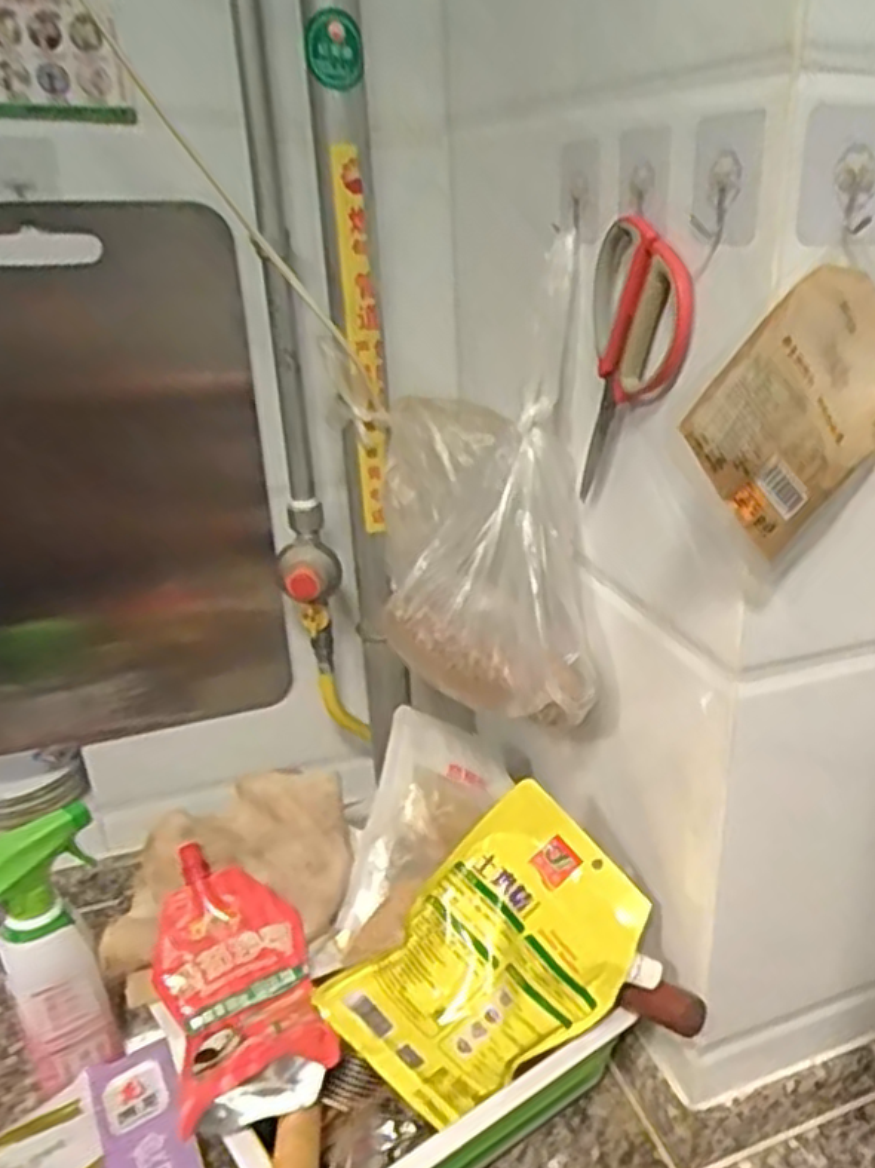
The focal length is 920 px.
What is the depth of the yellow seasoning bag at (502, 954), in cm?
62.5
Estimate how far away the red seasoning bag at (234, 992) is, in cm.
63.9
